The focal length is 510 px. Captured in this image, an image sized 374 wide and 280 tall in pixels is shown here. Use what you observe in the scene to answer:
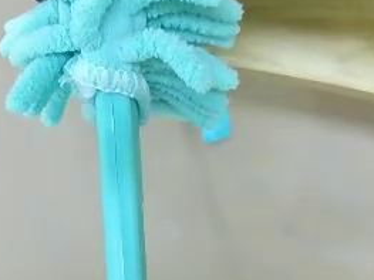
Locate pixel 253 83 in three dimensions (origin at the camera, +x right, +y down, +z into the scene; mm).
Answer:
(49, -42, 373)

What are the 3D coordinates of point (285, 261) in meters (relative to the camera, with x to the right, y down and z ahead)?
(0.071, 0.083, 0.353)

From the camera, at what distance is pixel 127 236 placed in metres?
0.117

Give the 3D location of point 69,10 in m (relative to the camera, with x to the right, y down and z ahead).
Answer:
(-0.028, -0.033, 0.124)

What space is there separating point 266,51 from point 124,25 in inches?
3.91

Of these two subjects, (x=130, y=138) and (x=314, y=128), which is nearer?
(x=130, y=138)

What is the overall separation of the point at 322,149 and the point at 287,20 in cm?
16.8

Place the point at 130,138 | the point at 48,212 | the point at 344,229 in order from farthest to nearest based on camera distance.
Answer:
the point at 48,212 → the point at 344,229 → the point at 130,138

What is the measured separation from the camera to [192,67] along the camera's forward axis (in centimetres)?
12.4

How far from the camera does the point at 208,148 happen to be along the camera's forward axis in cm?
37.2

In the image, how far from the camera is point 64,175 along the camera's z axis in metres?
0.387

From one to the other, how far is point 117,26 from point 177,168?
25.6 cm

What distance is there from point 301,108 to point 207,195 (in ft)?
0.305

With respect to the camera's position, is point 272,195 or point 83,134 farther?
point 83,134

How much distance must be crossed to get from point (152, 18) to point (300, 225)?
0.849ft

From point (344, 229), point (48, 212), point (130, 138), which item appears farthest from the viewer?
point (48, 212)

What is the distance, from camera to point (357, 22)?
206mm

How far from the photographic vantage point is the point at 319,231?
1.155ft

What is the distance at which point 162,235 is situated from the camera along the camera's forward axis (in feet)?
1.213

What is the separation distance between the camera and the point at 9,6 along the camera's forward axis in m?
0.415

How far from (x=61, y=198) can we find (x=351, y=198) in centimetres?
21.6

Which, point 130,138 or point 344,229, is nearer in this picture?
point 130,138

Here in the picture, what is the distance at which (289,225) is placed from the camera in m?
0.356
